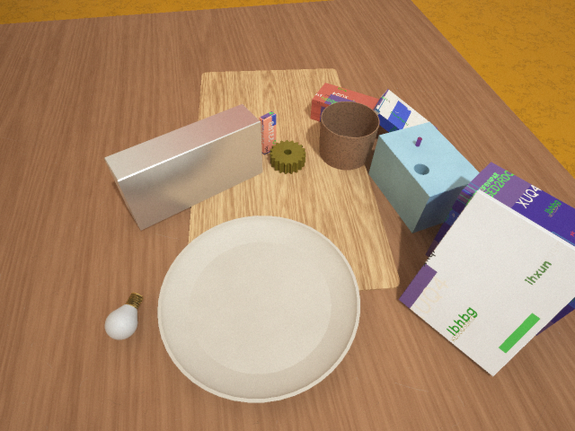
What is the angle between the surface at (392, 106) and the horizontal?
Approx. 24 deg.

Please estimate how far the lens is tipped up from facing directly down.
Approx. 38 deg.

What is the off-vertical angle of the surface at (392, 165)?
Approx. 0 deg.

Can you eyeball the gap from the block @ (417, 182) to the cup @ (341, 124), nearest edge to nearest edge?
Approx. 0.4 inches.

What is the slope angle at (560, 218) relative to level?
Approx. 0 deg.

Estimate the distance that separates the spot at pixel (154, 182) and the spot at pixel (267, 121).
Approx. 5.7 inches.

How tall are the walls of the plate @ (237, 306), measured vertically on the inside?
Approx. 0.5 inches.

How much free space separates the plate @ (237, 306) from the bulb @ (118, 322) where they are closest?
Approx. 0.6 inches.

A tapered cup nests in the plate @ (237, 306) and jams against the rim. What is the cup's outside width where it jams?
Approx. 6.7 inches.

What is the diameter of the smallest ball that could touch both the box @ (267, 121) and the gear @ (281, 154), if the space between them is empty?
Approx. 0.2 inches.

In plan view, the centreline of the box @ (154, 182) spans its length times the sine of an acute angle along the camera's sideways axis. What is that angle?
Approx. 53 deg.

